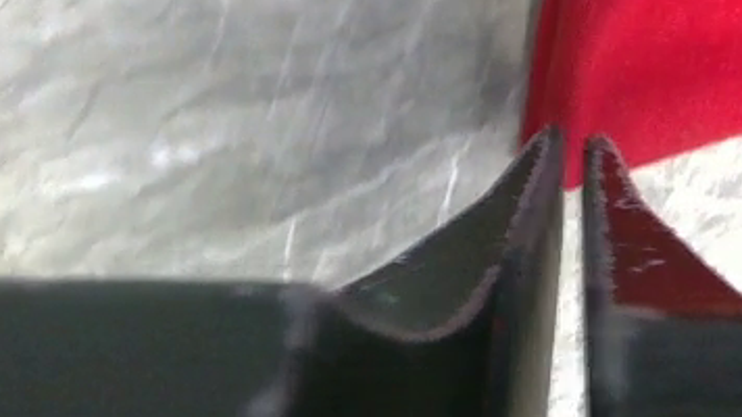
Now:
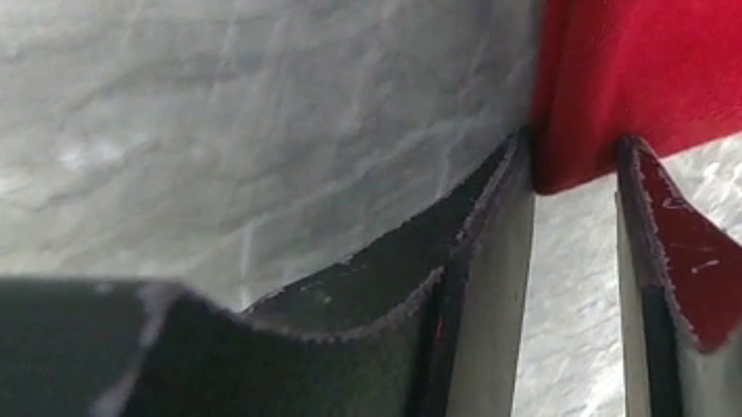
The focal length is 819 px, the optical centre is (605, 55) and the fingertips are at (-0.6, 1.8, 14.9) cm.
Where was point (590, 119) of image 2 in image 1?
[568, 133]
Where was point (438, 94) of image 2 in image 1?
[450, 112]
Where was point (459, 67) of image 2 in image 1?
[467, 90]
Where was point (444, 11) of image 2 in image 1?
[457, 44]
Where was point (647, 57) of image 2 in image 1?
[615, 82]
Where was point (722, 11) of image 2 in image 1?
[681, 44]
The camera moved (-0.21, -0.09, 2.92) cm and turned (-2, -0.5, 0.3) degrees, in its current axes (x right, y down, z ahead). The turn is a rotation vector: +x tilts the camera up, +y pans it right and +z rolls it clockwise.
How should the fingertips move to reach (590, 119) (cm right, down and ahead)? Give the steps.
Same point in image 1: (568, 133)
Lens distortion: small
Without the rotation = (568, 133) rotated by (2, 0.5, -0.3) degrees = (576, 104)
Shift in y = 104 - 119 = -15 px
Pixels from centre = 104 - 55 = 49 px
Depth = (focal length × move down - pixels from centre × move ahead) / shift = (819 × (-0.09) - 49 × 2.92) / (-15) = (-73.71 - 143.08) / (-15) = -216.79 / (-15) = 14.5 cm
Right of the camera = (x - centre x) × depth / focal length = (590 - 605) × 14.5 / 819 = -0.3 cm
Down from the camera = (y - centre y) × depth / focal length = (119 - 55) × 14.5 / 819 = 1.1 cm
Offset = (right, down, depth) - fingertips = (-0.3, 1.1, 14.5) - (-0.6, 1.8, 14.9) = (0.3, -0.7, -0.4) cm
If I closed now, would that point be between the fingertips? yes
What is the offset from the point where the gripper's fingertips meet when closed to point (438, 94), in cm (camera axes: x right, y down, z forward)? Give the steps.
Same point in image 1: (450, 112)
Lens distortion: small
Without the rotation = (450, 112) rotated by (2, 0.5, -0.3) degrees = (458, 84)
Shift in x = 458 - 438 = 20 px
Pixels from centre = 458 - 605 = -147 px
Depth = (focal length × move right - pixels from centre × move ahead) / shift = (819 × (-0.21) - (-147) × 2.92) / 20 = (-171.99 - (-429.24)) / 20 = 257.25 / 20 = 12.9 cm
Right of the camera = (x - centre x) × depth / focal length = (438 - 605) × 12.9 / 819 = -2.6 cm
Down from the camera = (y - centre y) × depth / focal length = (94 - 55) × 12.9 / 819 = 0.6 cm
Offset = (right, down, depth) - fingertips = (-2.6, 0.6, 12.9) - (-0.6, 1.8, 14.9) = (-2.0, -1.2, -2.0) cm
If I closed now, would that point be between the fingertips? no
